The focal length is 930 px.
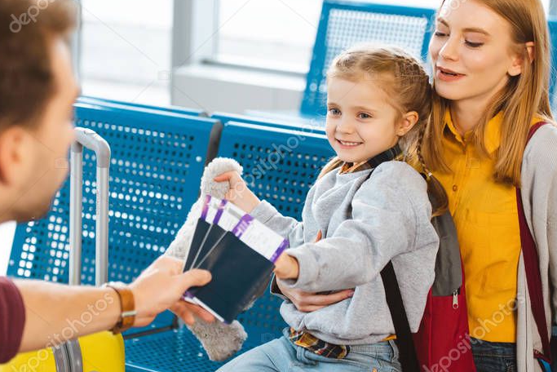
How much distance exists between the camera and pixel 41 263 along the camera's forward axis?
285 centimetres

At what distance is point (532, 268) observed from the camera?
205cm

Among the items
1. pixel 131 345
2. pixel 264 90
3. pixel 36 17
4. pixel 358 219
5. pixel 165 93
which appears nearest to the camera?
pixel 36 17

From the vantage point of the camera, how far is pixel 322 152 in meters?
2.52

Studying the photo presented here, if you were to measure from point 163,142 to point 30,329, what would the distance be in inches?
50.0

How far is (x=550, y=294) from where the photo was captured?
82.2 inches

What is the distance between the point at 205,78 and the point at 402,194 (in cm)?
474

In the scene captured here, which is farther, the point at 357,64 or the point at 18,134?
the point at 357,64

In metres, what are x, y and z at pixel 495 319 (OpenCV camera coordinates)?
(0.48, 0.30, 2.09)

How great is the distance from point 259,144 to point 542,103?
0.81 metres

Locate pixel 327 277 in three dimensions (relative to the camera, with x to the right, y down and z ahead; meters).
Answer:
(0.10, 0.18, 1.83)

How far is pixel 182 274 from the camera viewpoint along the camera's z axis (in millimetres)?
1719

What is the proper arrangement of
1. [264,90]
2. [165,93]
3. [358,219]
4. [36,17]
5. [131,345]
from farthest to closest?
[165,93] → [264,90] → [131,345] → [358,219] → [36,17]

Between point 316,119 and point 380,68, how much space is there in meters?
2.11

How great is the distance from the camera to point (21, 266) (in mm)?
2872

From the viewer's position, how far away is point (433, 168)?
83.8 inches

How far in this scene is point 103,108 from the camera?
2767mm

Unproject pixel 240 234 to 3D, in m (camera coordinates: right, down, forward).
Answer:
(-0.07, 0.09, 1.67)

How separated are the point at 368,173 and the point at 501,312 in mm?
434

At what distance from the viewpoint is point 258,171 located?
2610mm

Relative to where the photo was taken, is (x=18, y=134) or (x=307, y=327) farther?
(x=307, y=327)

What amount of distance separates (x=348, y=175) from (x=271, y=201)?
57cm

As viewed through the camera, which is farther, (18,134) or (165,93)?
(165,93)
